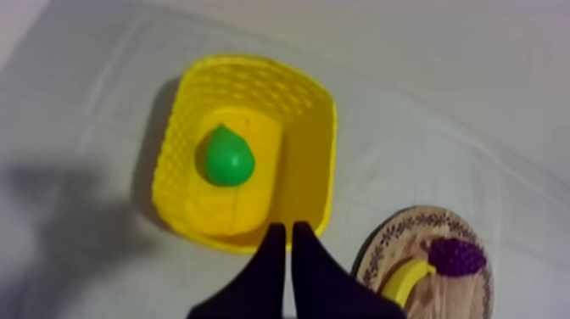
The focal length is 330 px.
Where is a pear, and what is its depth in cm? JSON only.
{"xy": [227, 156], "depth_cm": 40.1}
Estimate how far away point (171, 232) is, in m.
0.406
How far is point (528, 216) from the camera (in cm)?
63.3
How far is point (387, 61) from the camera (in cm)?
53.7
